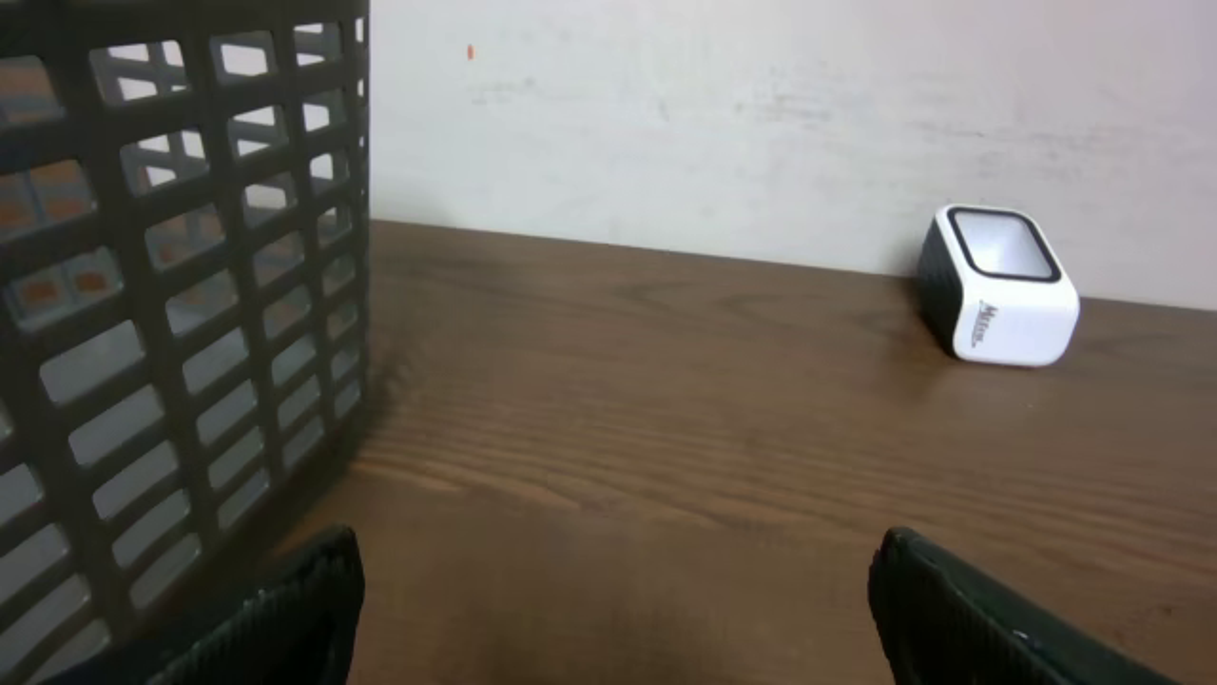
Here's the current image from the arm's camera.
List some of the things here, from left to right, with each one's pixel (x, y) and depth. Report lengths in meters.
1. gray plastic basket: [183, 183], 0.171 m
2. white black cube device: [993, 290], 0.442 m

